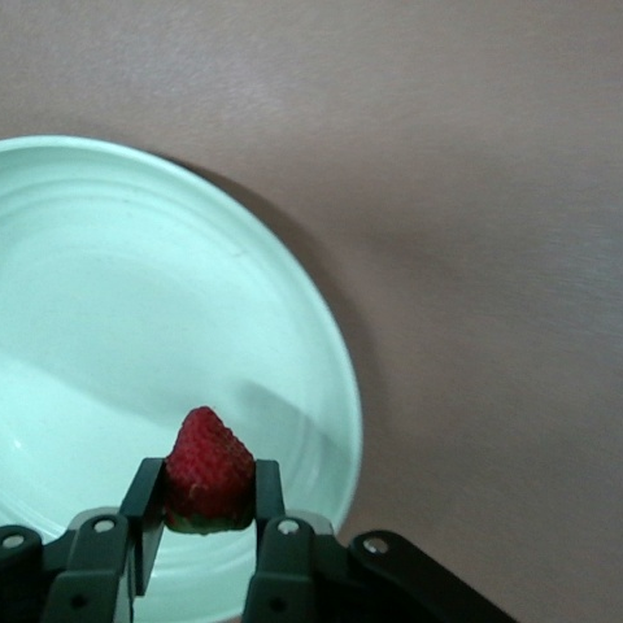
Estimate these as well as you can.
- is the small red strawberry thinner than 2 inches across
= Yes.
- What's the camera depth reading for the small red strawberry? Use inches.
= 5.7
- Work out how far the pale mint-green plate is from the camera's viewpoint. Use inches.
= 7.5
- Measure the straight-line distance from the pale mint-green plate near column 59, row 292 to the small red strawberry near column 212, row 467. Use inches.
= 3.6
